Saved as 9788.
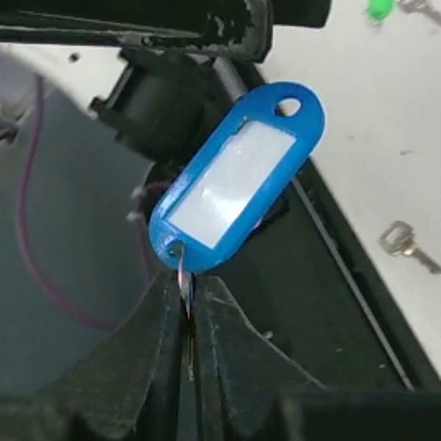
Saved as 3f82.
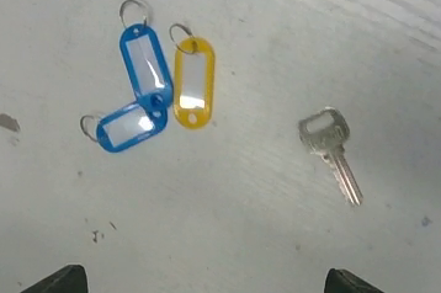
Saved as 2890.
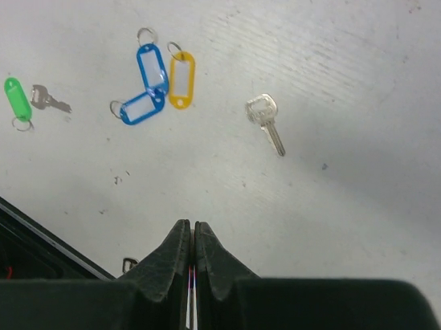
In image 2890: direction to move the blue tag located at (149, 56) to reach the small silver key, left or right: left
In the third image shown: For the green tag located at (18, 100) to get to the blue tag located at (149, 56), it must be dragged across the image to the right.
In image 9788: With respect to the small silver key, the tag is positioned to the left in the frame.
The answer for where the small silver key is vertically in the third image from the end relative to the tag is up.
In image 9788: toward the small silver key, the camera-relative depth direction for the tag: farther
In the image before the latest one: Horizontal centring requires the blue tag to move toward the right.
